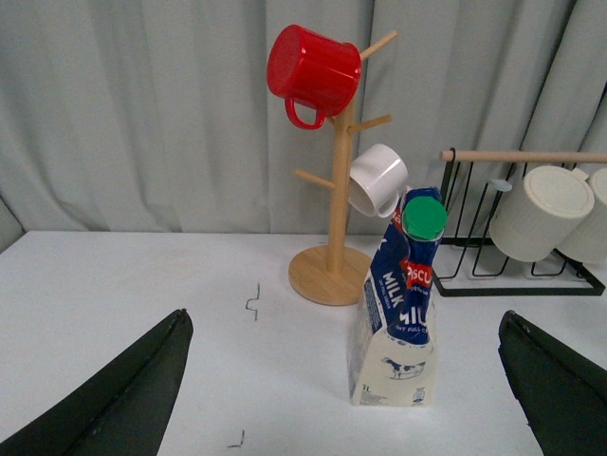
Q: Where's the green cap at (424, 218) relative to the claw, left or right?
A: Right
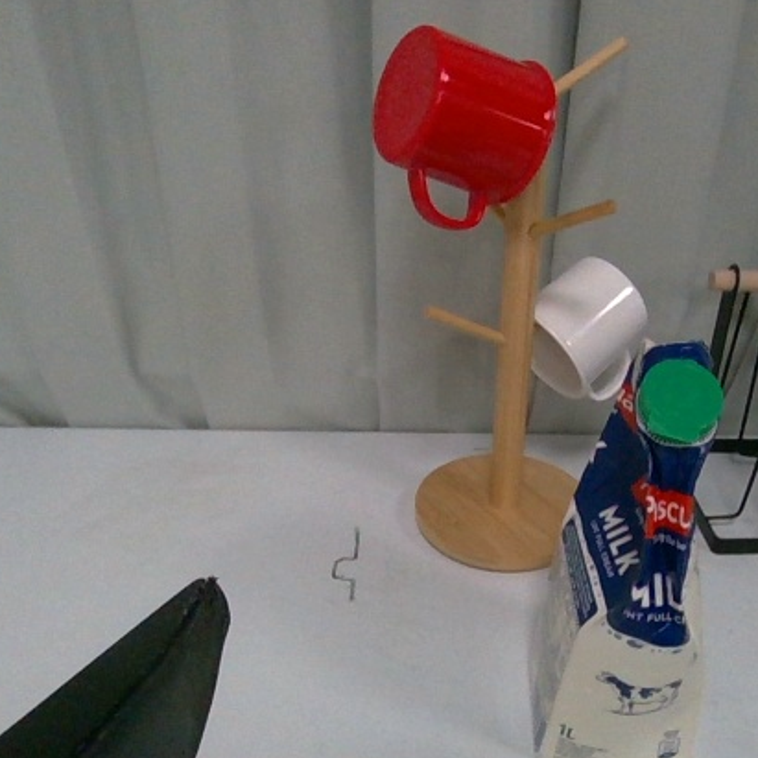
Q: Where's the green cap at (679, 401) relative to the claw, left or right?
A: Right
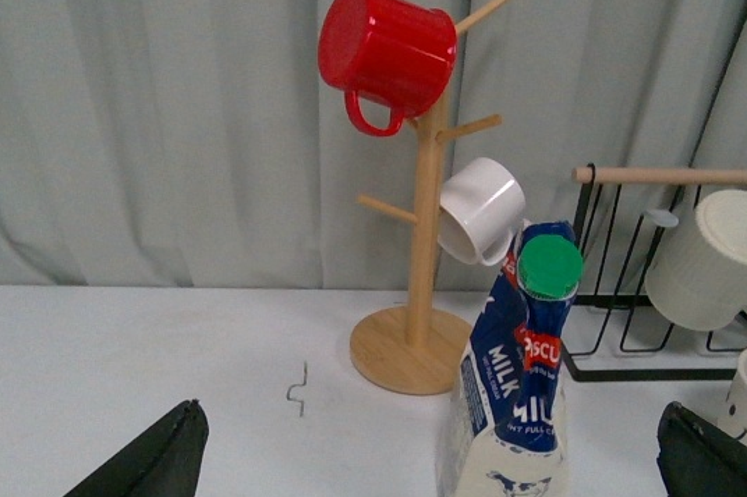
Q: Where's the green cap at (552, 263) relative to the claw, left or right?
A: Right
